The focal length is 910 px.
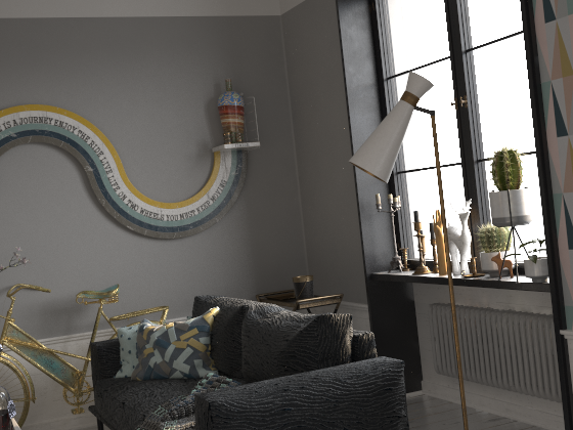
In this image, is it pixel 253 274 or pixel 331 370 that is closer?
pixel 331 370

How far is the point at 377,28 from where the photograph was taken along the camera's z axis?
5.59 meters

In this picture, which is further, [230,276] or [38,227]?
[230,276]

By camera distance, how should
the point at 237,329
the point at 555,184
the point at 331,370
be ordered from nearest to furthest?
the point at 331,370
the point at 555,184
the point at 237,329

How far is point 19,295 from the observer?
5736 mm

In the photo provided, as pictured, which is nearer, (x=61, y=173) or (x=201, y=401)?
(x=201, y=401)

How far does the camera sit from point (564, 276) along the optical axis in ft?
12.8

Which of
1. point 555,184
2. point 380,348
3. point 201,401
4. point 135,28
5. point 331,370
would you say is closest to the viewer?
point 201,401

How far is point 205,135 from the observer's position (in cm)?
623

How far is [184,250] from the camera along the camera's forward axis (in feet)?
20.2

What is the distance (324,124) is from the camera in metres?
5.98

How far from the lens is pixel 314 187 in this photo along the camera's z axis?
20.4 ft

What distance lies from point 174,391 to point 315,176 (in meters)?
2.17

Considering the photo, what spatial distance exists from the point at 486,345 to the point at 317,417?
1.65 metres

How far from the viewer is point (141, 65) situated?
6073mm

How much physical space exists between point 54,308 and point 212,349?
143cm

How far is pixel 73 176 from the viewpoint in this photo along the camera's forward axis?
19.3 ft

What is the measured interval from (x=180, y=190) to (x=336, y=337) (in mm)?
2574

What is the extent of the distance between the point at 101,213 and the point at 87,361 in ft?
3.14

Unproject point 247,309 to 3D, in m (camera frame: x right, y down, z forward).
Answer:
(-0.20, 0.48, 4.59)

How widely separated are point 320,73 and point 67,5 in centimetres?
169

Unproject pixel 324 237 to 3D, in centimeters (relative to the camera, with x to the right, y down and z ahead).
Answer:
(26, 15, 616)

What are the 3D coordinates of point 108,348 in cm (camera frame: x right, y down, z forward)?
(-102, 77, 529)
